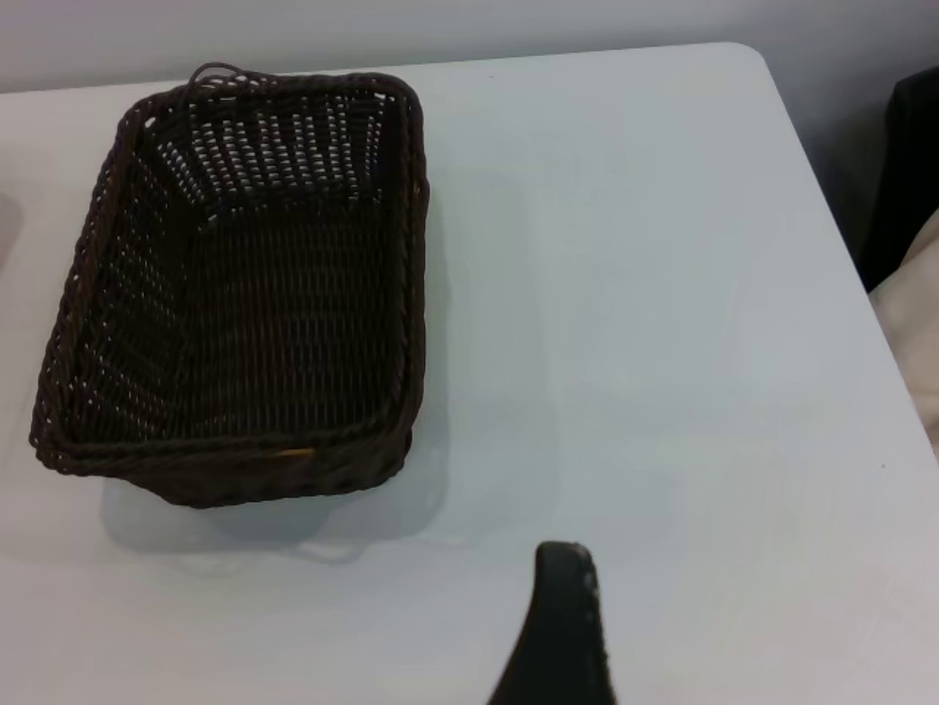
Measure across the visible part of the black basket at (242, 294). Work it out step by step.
True span: about 21.6 cm
Opposite edges: (68, 276), (425, 299)
Span in the image = sqrt((425 - 68)^2 + (299 - 276)^2) = 358 px
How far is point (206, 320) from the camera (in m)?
0.63
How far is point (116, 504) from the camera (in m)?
0.56
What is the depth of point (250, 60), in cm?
81.2
